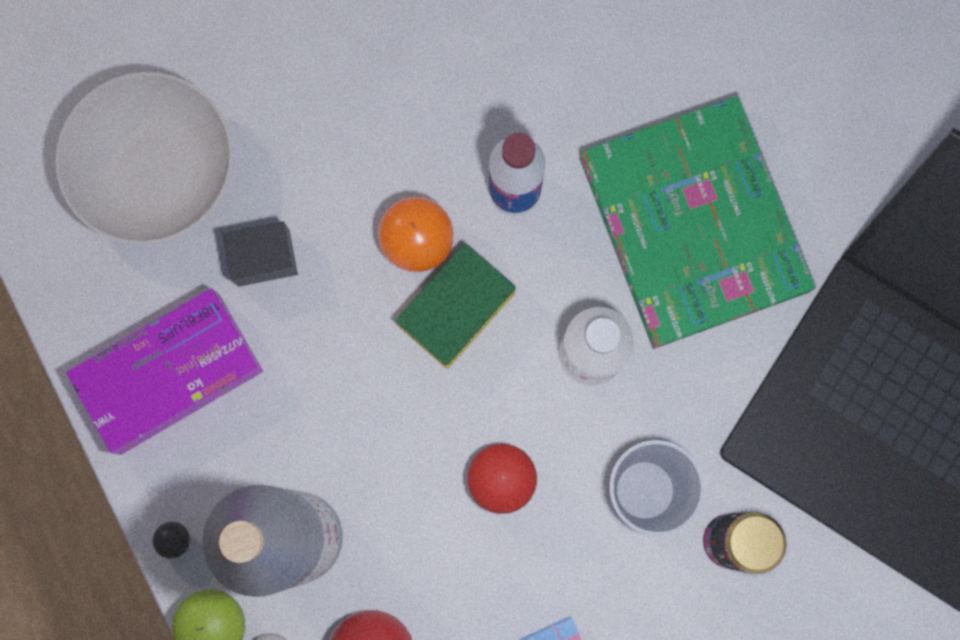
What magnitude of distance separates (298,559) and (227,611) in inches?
8.62

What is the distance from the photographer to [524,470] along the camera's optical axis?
125.9 centimetres

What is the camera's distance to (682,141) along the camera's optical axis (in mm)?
1332

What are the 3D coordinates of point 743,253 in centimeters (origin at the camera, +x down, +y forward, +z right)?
(-6.4, 131.5, 25.5)

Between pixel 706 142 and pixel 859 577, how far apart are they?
44.5cm

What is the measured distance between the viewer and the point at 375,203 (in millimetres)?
1355

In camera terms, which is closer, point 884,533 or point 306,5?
point 884,533

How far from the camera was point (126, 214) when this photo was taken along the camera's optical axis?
1.343 m

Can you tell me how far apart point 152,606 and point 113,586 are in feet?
0.220

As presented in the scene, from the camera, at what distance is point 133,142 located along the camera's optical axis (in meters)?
1.360

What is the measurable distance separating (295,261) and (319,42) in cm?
22.8

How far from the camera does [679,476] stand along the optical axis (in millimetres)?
1276

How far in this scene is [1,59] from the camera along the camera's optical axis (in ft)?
4.521

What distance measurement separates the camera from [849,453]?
1304mm

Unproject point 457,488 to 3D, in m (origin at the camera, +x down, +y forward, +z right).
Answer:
(0.163, 1.312, -0.022)

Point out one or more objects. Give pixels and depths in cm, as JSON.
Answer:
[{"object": "bottle", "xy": [516, 175], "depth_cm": 122.6}, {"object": "bowl", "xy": [144, 158], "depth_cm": 135.8}]
